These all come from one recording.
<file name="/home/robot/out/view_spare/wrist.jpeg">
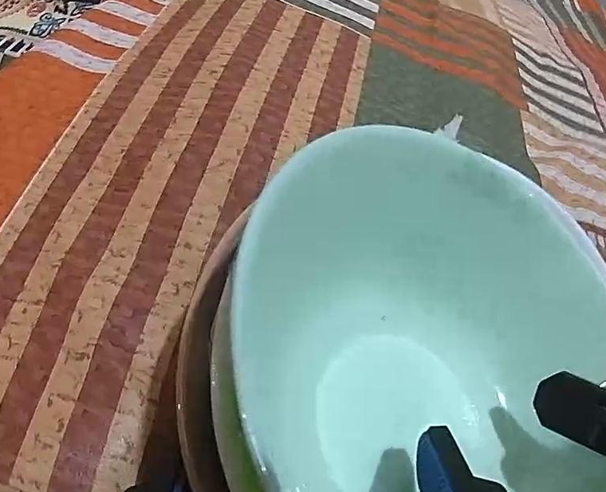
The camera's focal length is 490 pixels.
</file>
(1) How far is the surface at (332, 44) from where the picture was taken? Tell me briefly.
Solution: Roughly 0.269 m from the viewpoint.
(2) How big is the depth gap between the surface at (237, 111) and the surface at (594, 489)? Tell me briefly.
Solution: My estimate is 0.089 m.
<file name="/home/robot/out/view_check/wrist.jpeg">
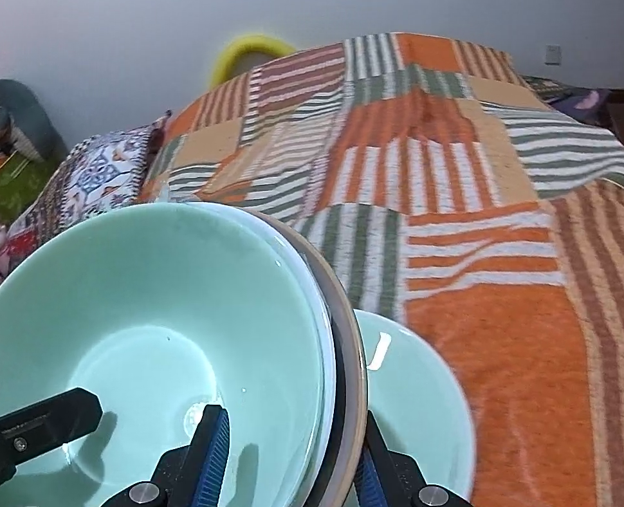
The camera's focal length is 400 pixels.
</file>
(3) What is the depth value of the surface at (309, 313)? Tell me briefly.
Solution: Close to 0.107 m.
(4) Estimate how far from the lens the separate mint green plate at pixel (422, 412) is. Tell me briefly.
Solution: It's 0.182 m away.
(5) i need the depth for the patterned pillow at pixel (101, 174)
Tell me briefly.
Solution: Somewhere near 0.745 m.
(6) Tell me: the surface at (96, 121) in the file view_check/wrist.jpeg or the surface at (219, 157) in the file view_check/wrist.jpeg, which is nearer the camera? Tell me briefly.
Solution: Looks like the surface at (219, 157) in the file view_check/wrist.jpeg.
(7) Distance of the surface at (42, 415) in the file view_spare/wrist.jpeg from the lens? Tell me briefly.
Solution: 0.122 m, roughly.
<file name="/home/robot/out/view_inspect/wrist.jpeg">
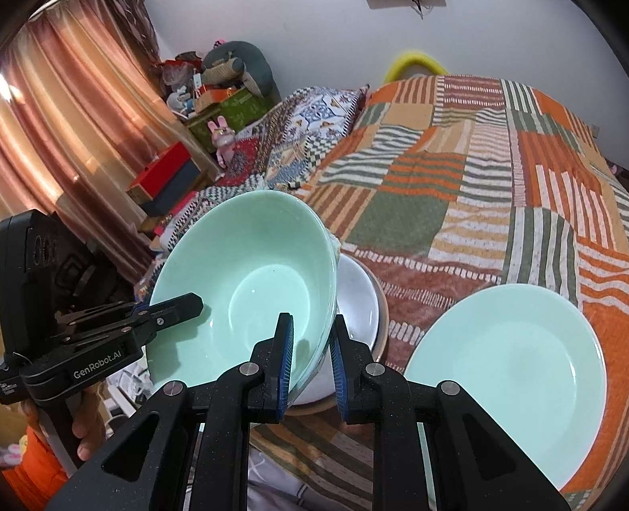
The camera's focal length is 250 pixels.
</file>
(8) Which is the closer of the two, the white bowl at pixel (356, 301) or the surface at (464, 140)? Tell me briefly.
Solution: The white bowl at pixel (356, 301), by the look of it.
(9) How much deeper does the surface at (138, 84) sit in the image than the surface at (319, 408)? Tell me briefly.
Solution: 0.861 m more distance.
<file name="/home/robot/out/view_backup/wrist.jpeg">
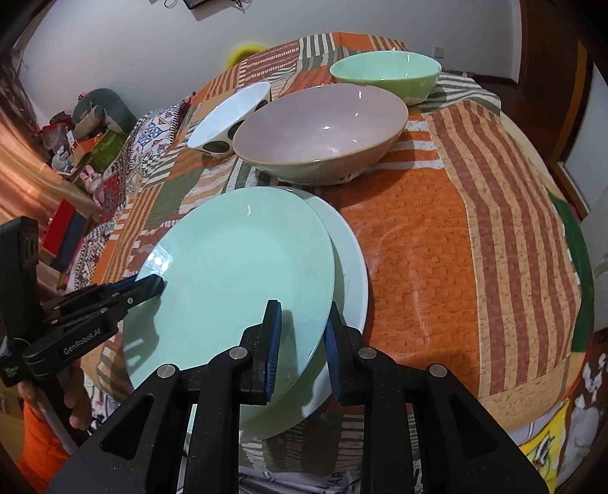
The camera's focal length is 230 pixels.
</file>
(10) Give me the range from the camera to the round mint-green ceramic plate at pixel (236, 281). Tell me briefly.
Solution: It's about 0.155 m away.
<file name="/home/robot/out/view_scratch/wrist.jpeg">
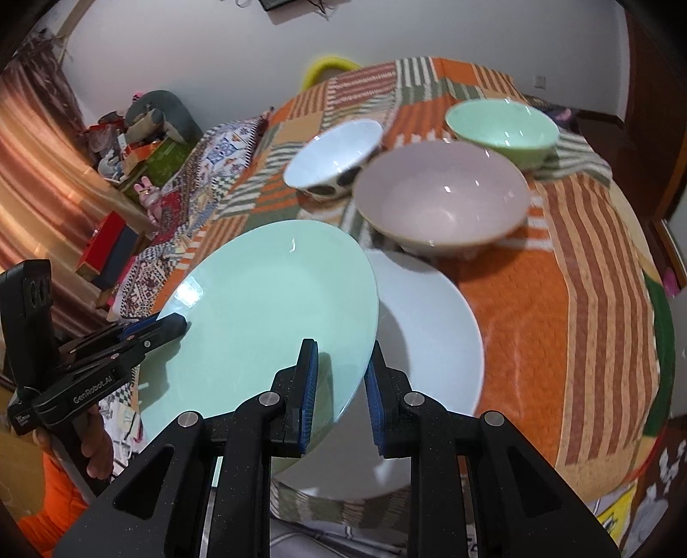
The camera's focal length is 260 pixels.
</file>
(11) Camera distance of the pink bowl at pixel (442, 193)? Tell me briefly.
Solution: The depth is 0.249 m.
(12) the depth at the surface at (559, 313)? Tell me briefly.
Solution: Around 0.149 m.
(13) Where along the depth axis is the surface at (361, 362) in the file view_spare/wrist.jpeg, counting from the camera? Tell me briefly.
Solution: Close to 0.140 m.
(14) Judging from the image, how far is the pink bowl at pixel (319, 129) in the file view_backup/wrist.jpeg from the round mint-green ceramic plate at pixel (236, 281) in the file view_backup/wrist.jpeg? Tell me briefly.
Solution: They're about 0.182 m apart.
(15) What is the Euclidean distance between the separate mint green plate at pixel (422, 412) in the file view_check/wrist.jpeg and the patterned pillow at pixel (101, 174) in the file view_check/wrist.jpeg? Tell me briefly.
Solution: About 0.791 m.
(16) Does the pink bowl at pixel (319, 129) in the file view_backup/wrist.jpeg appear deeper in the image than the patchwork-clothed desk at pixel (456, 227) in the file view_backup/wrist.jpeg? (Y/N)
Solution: Y
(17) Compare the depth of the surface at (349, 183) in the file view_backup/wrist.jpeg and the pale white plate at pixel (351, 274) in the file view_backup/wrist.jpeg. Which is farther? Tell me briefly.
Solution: The surface at (349, 183) in the file view_backup/wrist.jpeg sits farther back.
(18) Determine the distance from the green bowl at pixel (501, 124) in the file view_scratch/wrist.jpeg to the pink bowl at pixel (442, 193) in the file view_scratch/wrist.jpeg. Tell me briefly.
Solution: Roughly 0.165 m.
